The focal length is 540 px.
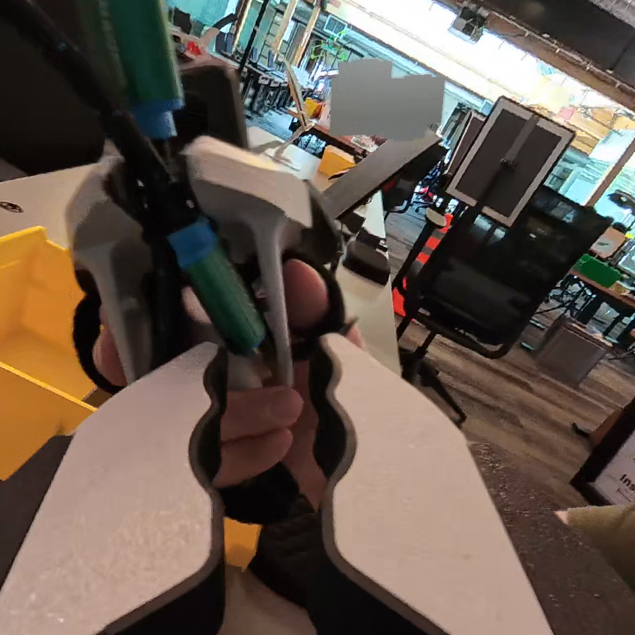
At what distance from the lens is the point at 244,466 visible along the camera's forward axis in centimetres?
18.3

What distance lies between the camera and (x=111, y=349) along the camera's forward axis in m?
0.161

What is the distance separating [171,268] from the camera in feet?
0.420

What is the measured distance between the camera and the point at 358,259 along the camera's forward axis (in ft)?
4.727

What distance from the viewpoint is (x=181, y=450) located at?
0.087 metres

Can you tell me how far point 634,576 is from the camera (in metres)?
0.353

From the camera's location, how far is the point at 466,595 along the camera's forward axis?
6.6cm

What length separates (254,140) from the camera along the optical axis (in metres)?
2.631

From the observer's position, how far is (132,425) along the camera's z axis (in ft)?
0.302
